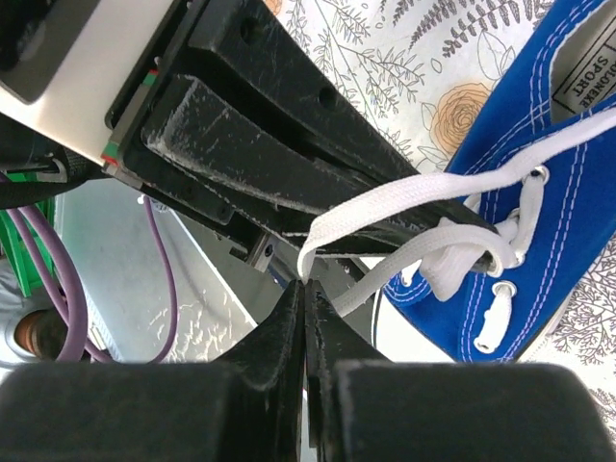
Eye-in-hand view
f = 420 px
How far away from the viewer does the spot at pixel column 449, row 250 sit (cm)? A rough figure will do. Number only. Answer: 14
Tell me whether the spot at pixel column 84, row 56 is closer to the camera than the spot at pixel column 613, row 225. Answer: yes
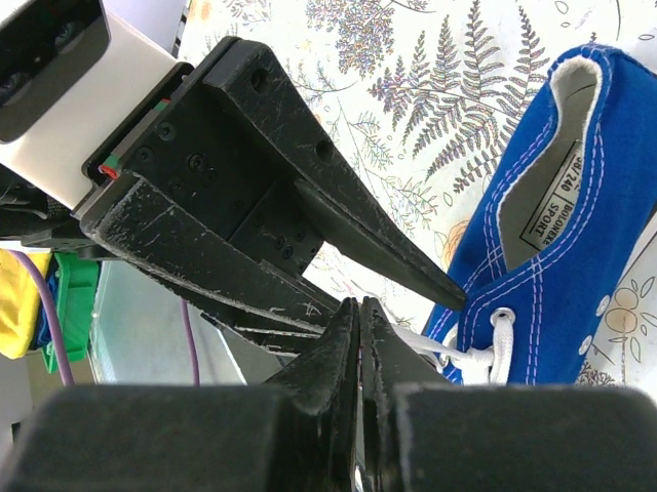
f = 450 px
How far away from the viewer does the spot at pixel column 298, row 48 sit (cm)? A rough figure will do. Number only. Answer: 37
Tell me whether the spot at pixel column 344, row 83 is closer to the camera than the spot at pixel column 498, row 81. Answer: no
